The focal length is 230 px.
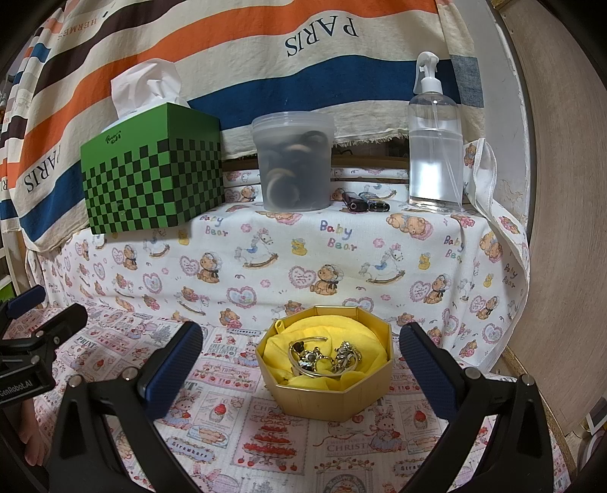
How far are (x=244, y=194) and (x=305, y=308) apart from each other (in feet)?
0.612

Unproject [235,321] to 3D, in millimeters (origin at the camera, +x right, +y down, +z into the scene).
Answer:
(-82, 81, 274)

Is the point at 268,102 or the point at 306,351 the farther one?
the point at 268,102

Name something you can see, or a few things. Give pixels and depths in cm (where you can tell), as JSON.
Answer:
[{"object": "green checked tissue box", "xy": [151, 179], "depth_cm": 19.4}, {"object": "jewelry", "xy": [322, 356], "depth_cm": 20.6}, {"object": "wooden panel", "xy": [562, 228]}, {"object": "clear spray bottle", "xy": [434, 147]}, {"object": "gold octagonal box", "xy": [333, 398], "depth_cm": 13.9}]

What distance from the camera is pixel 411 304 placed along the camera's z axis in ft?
0.766

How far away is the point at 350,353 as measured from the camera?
206mm

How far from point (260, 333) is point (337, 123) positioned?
27.5cm

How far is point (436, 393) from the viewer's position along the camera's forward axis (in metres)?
0.064

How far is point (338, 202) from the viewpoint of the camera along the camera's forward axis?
0.916 ft

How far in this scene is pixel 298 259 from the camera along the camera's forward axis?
236 millimetres

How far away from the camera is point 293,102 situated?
26.9 cm

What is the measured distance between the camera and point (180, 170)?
0.206 meters

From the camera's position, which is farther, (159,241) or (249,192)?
(249,192)

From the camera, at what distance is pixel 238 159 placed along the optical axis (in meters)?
0.318

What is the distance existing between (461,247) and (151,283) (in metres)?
0.376

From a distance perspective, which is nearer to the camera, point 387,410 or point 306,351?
point 387,410

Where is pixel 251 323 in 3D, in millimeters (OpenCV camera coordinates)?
(-61, 82, 272)

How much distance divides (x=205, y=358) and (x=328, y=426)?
0.149 metres
